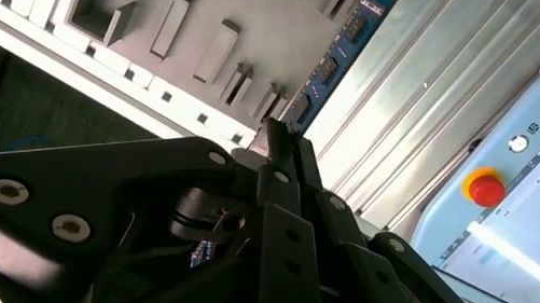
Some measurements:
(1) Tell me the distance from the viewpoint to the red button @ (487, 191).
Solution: It's 39.2 centimeters away.
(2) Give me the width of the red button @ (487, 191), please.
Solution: It measures about 2.8 centimeters.
